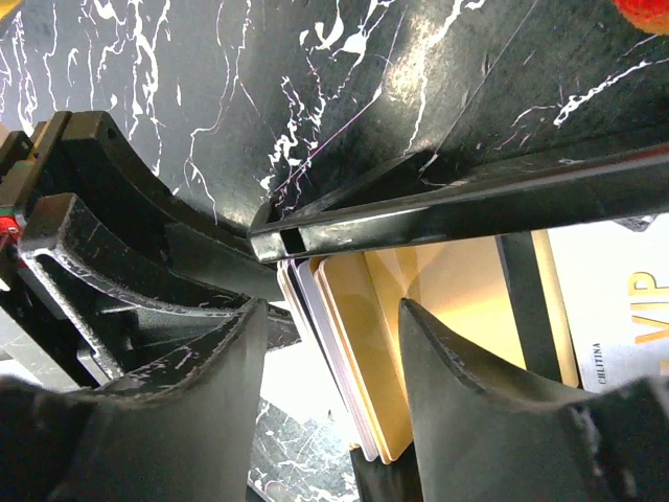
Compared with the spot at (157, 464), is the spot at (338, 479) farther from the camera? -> yes
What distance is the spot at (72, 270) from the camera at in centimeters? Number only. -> 11.0
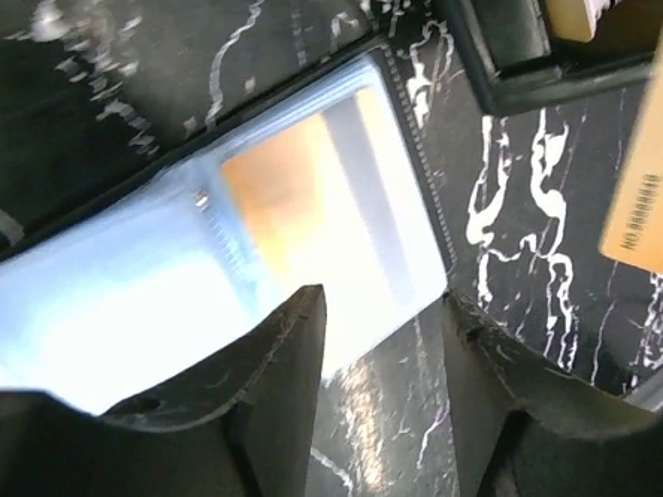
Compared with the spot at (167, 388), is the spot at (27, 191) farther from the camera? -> yes
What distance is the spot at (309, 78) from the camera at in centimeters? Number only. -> 17.8
